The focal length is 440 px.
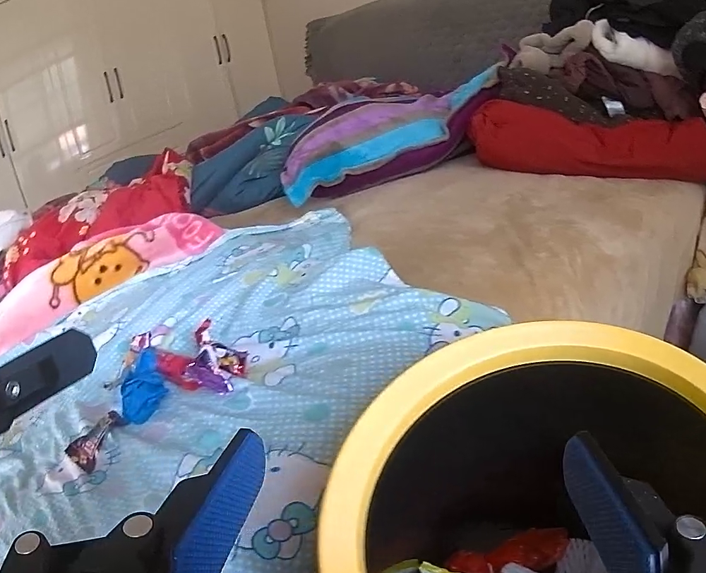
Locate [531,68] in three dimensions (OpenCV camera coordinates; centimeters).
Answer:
(37.2, -49.2, 80.7)

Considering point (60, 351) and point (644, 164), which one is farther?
point (644, 164)

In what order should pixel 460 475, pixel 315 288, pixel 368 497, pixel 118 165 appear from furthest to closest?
pixel 118 165 → pixel 315 288 → pixel 460 475 → pixel 368 497

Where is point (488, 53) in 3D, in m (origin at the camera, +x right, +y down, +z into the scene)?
(0.472, -0.888, 1.405)

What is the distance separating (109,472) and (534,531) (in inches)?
16.05

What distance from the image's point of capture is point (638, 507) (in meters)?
0.068

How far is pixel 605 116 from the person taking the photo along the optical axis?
733 mm

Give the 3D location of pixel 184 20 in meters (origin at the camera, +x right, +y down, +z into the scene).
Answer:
(-1.243, -1.873, 2.463)

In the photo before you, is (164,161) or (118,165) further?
(118,165)

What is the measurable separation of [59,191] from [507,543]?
9.923 feet

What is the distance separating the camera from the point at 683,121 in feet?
2.005

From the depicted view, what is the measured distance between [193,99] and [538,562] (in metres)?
3.154

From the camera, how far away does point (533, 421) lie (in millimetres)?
283

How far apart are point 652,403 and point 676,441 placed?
0.034 m

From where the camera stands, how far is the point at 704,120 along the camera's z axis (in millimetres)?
577

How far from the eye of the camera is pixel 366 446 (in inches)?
8.59

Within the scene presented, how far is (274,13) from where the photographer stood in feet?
8.885

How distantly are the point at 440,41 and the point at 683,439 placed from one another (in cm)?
174.5

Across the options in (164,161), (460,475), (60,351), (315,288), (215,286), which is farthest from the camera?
(164,161)

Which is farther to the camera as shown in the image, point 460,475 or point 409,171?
point 409,171

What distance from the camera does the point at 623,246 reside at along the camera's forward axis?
495 millimetres

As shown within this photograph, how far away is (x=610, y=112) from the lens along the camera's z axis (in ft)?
2.430

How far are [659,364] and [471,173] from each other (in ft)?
2.222
